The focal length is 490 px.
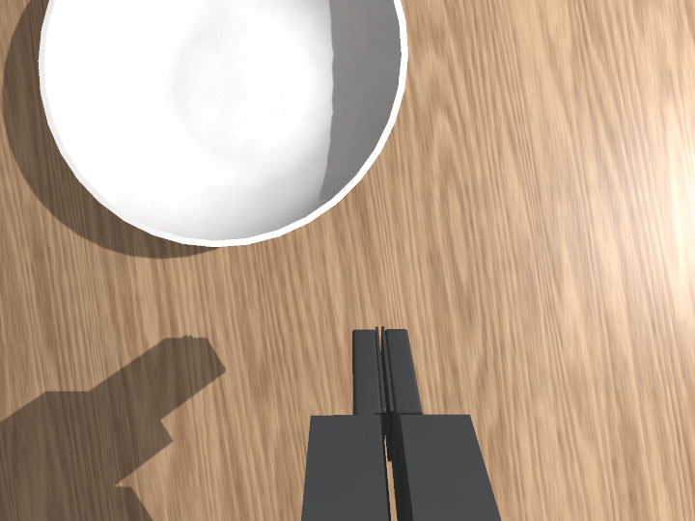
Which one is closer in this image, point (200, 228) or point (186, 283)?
point (200, 228)

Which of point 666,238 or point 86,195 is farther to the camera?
point 86,195

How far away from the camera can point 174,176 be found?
257 mm

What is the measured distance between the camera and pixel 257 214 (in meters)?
0.24

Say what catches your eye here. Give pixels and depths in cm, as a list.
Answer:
- bowl [221,107]: 26.3 cm

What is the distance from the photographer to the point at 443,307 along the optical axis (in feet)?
0.85

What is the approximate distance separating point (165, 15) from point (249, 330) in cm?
17.5

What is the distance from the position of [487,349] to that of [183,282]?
168mm

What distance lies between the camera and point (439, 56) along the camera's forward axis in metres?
0.26

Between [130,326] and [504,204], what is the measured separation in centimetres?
21.4

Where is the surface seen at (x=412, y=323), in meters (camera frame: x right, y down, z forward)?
(0.035, 0.034, 0.259)

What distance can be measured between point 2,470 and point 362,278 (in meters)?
0.23

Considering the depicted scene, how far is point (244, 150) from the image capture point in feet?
0.86

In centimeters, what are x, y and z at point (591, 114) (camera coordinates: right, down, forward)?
(12.6, -7.6, 25.2)

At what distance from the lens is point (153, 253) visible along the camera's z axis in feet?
0.89

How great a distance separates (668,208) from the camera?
249 mm

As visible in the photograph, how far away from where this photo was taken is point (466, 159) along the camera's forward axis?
0.844 feet
